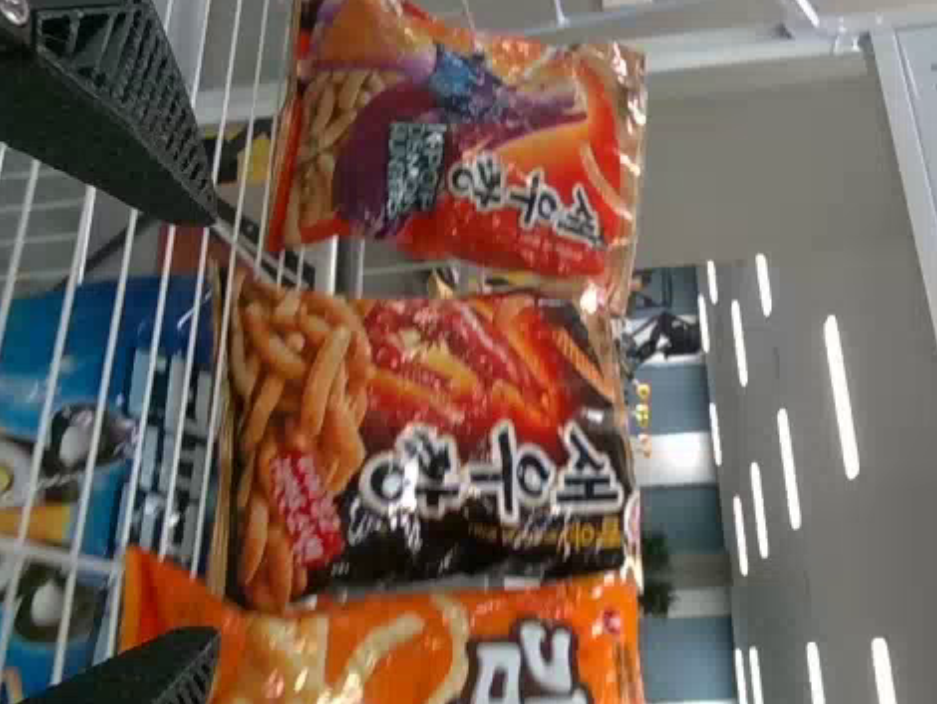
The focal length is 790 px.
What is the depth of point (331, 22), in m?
0.417
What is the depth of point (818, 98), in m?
1.745
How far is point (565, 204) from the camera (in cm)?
42.8
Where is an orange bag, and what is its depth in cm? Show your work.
Pixel: (441, 138)
Opposite edges: (288, 96), (641, 160)
Size in the image = sqrt((641 - 288)^2 + (160 - 96)^2) = 359 px
True size ≈ 20.2 cm
Distance = focal length * true size / size in the image = 790 * 20.2 / 359 = 44.5 cm
